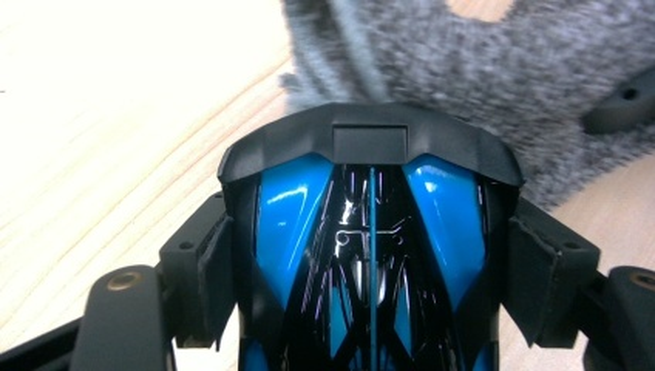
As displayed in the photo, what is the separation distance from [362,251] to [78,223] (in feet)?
0.520

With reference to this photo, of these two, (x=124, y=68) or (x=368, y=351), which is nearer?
(x=368, y=351)

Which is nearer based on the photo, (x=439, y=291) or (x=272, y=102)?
(x=439, y=291)

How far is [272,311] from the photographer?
7.2 centimetres

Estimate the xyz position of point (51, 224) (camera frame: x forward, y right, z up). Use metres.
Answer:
(0.162, -0.135, -0.019)

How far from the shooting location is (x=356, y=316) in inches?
2.73

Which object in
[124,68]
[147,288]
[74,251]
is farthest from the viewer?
[124,68]

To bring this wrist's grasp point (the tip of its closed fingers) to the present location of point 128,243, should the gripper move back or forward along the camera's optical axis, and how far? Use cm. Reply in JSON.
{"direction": "forward", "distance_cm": 4.7}

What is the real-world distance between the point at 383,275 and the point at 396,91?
3.9 cm

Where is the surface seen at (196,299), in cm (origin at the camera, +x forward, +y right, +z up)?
(6.1, -2.4, -2.1)

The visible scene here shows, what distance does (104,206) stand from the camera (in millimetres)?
166

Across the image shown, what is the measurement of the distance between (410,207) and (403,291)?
18 mm

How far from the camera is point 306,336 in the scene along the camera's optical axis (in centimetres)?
7.0

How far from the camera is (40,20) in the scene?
20.0 centimetres

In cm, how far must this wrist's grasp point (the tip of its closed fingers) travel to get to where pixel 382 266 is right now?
4.4

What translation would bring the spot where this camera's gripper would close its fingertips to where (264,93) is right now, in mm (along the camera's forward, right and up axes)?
(74, -45, 59)

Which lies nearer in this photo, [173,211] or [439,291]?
[439,291]

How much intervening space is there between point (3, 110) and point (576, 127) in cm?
26.1

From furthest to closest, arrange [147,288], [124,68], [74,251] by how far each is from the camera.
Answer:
[124,68] > [74,251] > [147,288]

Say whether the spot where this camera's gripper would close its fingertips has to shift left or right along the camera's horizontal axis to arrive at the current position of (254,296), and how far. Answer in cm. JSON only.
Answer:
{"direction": "left", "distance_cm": 2.6}

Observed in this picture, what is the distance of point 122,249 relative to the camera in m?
0.159

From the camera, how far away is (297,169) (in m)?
0.073

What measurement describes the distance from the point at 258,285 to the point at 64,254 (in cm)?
14.0

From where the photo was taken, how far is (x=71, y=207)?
165 millimetres

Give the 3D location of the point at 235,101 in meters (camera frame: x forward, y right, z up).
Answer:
(0.186, -0.051, 0.047)

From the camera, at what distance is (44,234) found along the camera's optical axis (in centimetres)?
16.1
